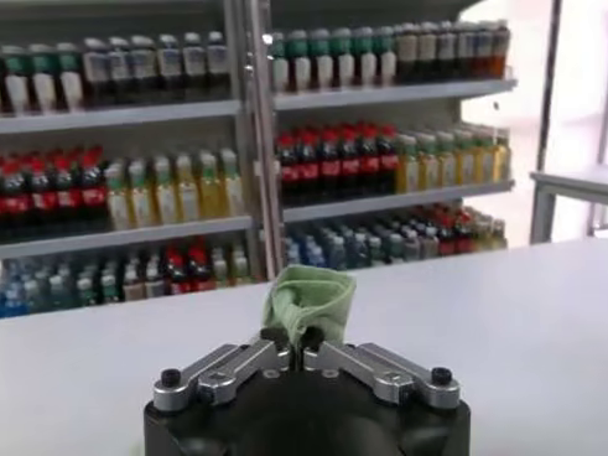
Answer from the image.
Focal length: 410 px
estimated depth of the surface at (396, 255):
4.9 feet.
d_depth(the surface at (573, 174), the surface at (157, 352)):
2.9 feet.
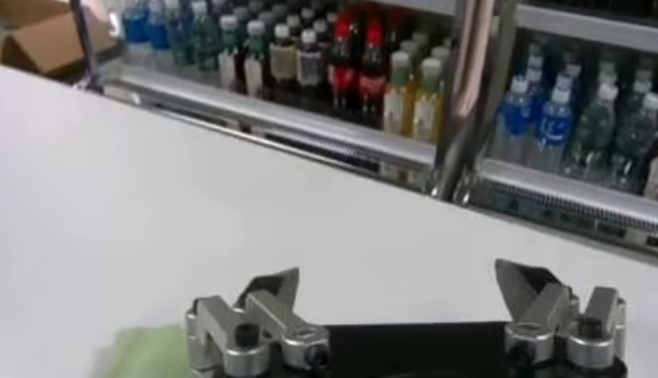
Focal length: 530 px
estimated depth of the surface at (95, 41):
4.6 feet.
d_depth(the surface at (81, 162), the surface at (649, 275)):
0.3 feet.
